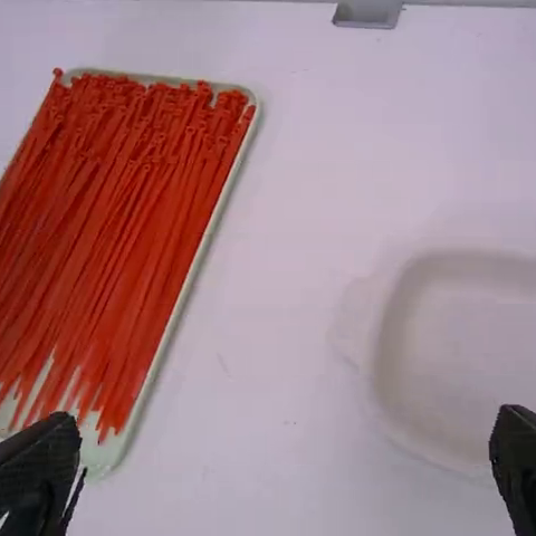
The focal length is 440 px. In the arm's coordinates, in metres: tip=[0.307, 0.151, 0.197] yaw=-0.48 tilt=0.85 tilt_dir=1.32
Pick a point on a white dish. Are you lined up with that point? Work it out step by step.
White dish: at (506, 347)
Where the gripper would land if lowered straight down: (369, 437)
Offset right in the image ≈ 0.098 m
Offset up in the image ≈ 0.057 m
Image right, in the arm's axes = (cos(yaw), sin(yaw)) = (cos(-0.48), sin(-0.48)) = (0.887, -0.462)
Image up, in the arm's axes = (-sin(yaw), cos(yaw)) = (0.462, 0.887)
Move = offset right × image right + offset up × image up = 0.098 × (0.887, -0.462) + 0.057 × (0.462, 0.887) = (0.113, 0.005) m
New position = tip + move = (0.307, 0.151) + (0.113, 0.005) = (0.420, 0.156) m
Distance to move = √(0.113² + 0.005²) = 0.113 m
Lined up (within 0.02 m)? 0.113 ≥ 0.02, so no
